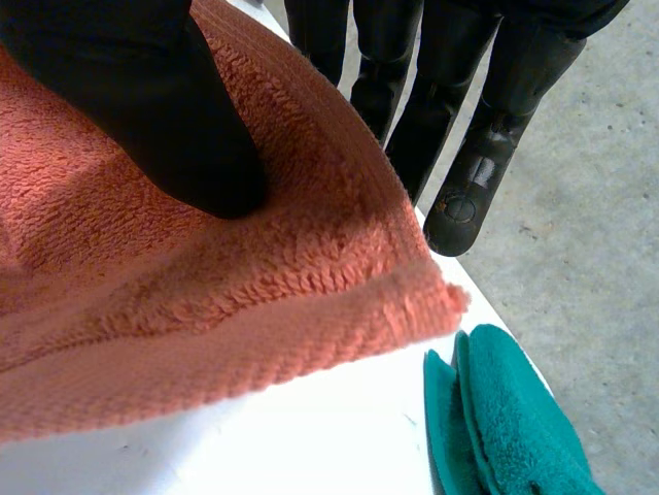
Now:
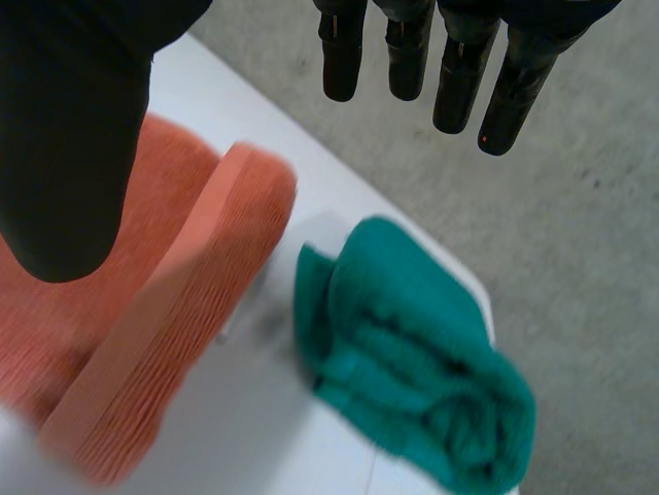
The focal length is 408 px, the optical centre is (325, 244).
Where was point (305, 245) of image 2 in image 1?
[429, 352]
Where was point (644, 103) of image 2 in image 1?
out of view
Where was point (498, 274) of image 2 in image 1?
[571, 385]
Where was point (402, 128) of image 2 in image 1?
[509, 219]
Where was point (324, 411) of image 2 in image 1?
out of view
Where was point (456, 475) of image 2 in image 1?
out of view
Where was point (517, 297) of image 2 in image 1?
[584, 412]
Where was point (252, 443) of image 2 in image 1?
out of view
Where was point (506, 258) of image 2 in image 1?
[583, 371]
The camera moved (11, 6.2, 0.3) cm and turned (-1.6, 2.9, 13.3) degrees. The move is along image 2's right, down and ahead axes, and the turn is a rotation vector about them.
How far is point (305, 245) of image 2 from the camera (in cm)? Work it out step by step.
Match in image 1: (429, 352)
Lens distortion: small
Without the rotation = (429, 352) rotated by (1.6, -2.9, -13.3) degrees = (427, 315)
Shift in x = 427 − 305 = 122 px
Pixels from centre = 427 − 325 = 102 px
Depth = (focal length × move right − pixels from centre × move ahead) ÷ shift = (408 × 11 − 102 × 0.3) ÷ 122 = (4488 − 30.6) ÷ 122 = 4457.4 ÷ 122 = 36.5 cm
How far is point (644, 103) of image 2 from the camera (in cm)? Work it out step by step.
Match in image 1: out of view, so can't triangulate
Depth by eye ≈ 50.4 cm
